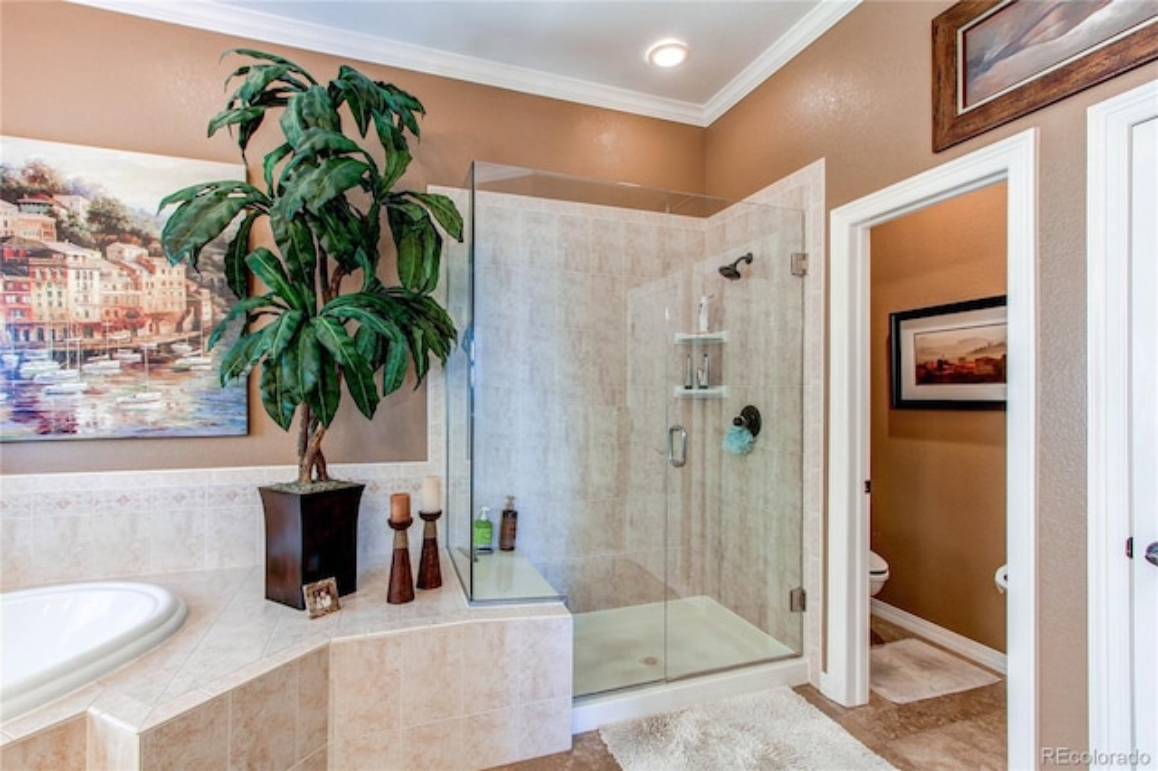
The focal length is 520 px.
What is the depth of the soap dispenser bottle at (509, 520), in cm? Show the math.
Endpoints: (511, 495), (506, 551)
Physical size ≈ 28.0 cm
Apparent size = √((511 - 506)² + (551 - 495)²) = 56 px
Depth = focal length × physical size / apparent size = 520 × 28.0 / 56 = 260.0 cm
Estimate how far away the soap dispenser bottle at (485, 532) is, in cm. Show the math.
Endpoints: (483, 506), (483, 552)
Physical size ≈ 21.6 cm
Apparent size = 552 - 506 = 46 px
Depth = focal length × physical size / apparent size = 520 × 21.6 / 46 = 244.2 cm
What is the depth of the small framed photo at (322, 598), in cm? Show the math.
Endpoints: (317, 581), (325, 615)
Physical size ≈ 12.3 cm
Apparent size = √((325 - 317)² + (615 - 581)²) = 35 px
Depth = focal length × physical size / apparent size = 520 × 12.3 / 35 = 182.7 cm
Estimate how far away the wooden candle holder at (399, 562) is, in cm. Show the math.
Endpoints: (401, 521), (401, 604)
Physical size ≈ 30.5 cm
Apparent size = 604 - 521 = 83 px
Depth = focal length × physical size / apparent size = 520 × 30.5 / 83 = 191.1 cm
